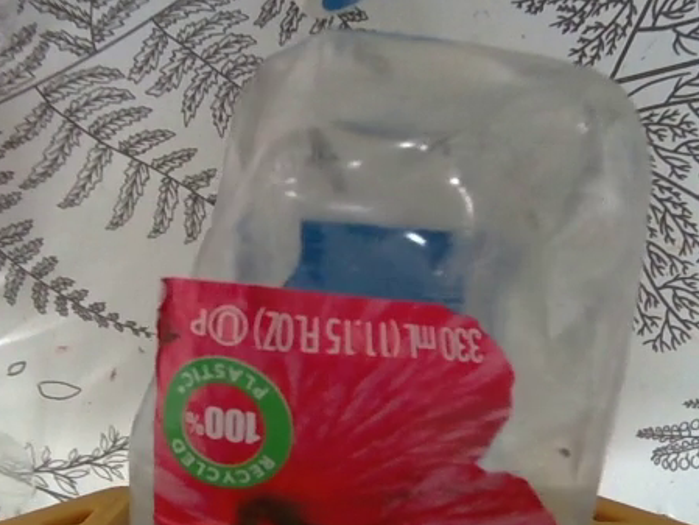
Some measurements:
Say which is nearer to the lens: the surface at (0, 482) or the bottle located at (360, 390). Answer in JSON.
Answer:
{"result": "bottle located at (360, 390)"}
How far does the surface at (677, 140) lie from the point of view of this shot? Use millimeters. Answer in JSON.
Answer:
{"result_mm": 109}
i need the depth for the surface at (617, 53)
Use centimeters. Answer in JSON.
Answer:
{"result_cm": 10.7}
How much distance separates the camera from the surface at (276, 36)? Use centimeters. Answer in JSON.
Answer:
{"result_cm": 10.8}
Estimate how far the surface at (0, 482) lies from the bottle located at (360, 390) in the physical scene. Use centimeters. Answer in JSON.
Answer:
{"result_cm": 10.3}
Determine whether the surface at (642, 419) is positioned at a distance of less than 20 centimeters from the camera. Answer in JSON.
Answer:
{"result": true}
